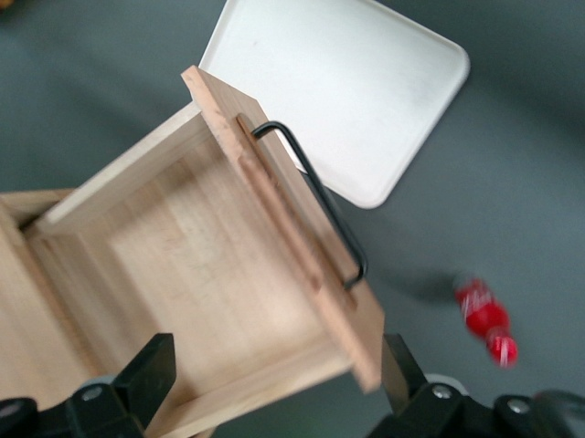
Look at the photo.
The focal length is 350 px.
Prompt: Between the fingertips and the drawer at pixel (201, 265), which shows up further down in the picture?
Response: the fingertips

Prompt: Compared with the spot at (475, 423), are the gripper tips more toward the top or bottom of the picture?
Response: top

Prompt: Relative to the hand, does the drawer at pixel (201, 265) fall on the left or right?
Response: left

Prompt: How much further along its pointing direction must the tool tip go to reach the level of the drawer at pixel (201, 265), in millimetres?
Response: 230 mm

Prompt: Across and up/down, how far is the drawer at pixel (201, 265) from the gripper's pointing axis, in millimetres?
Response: 96 mm to the left, 27 mm down

